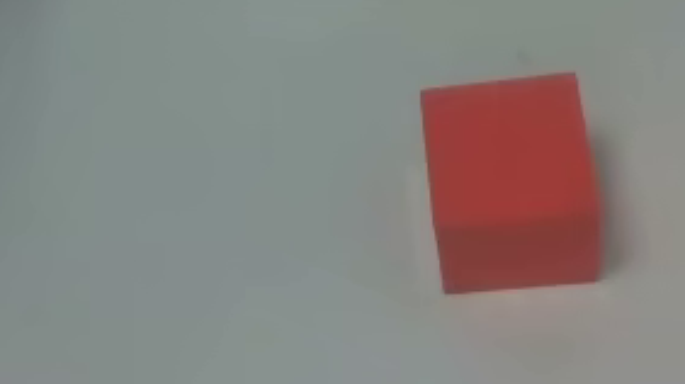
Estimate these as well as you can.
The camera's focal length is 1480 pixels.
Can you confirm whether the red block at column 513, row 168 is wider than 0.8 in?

yes

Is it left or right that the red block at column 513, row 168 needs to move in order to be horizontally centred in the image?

left

